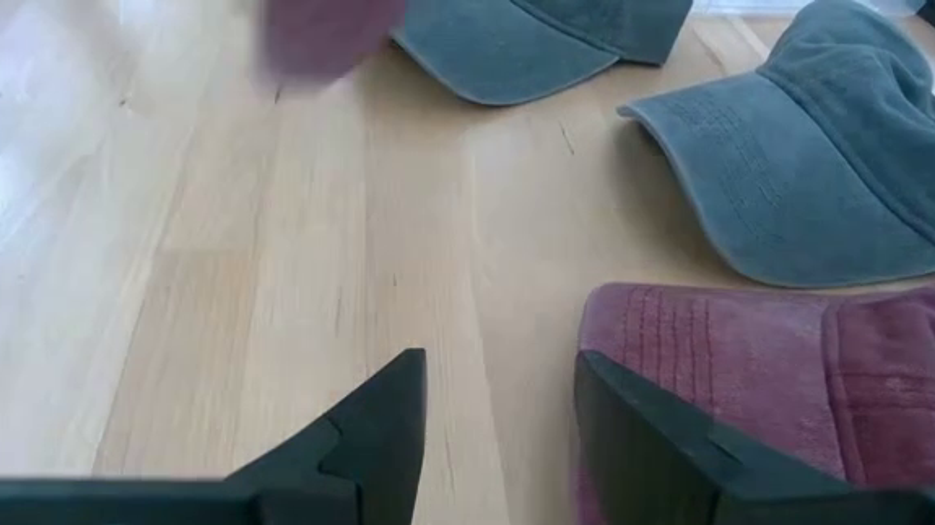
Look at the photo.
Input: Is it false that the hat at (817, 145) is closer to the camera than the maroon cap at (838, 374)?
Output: Yes.
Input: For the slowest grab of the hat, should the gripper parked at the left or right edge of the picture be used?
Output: Left.
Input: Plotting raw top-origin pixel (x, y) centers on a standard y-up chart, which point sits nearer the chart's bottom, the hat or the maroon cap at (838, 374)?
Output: The hat.
